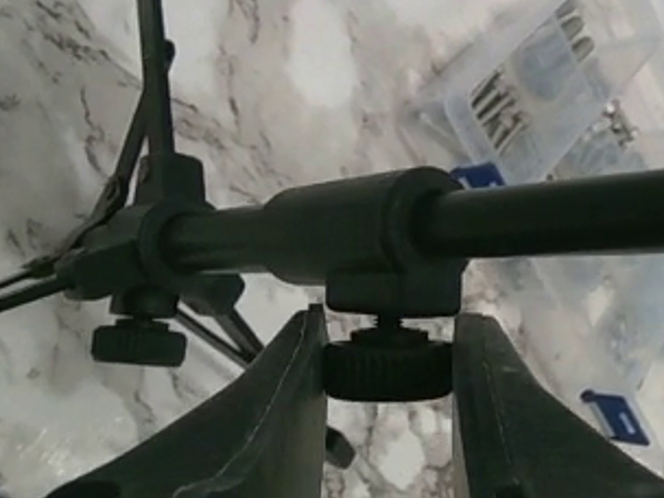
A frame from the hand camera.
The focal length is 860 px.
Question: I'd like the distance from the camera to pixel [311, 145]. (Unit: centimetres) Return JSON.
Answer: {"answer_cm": 30.8}

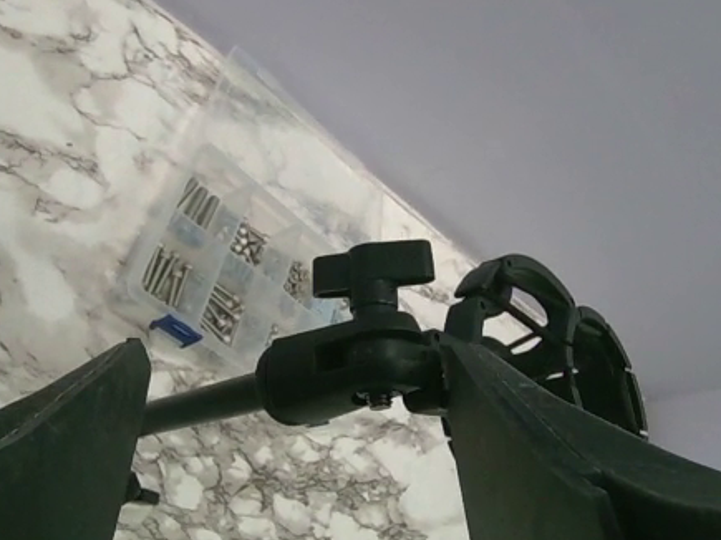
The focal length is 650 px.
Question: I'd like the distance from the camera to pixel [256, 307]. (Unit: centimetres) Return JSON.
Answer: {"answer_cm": 48.4}

